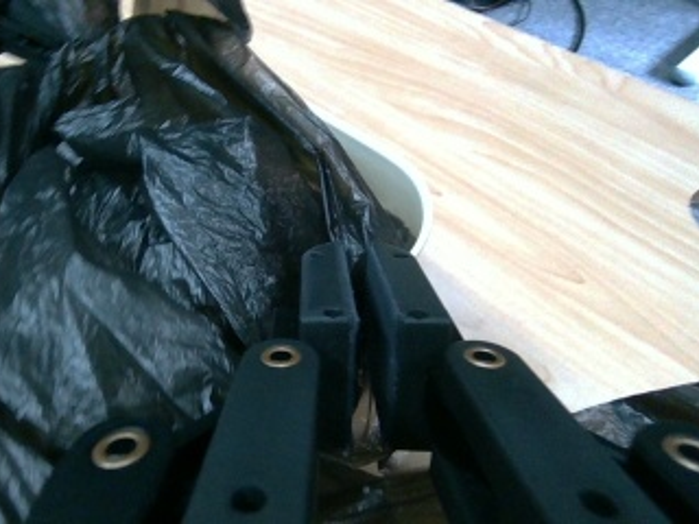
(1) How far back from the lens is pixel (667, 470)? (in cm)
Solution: 5.8 cm
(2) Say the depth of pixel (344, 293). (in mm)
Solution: 89 mm
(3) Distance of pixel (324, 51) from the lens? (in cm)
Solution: 40.8 cm
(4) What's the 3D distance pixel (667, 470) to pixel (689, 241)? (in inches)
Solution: 11.5 in
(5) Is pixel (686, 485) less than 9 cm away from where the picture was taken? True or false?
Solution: true
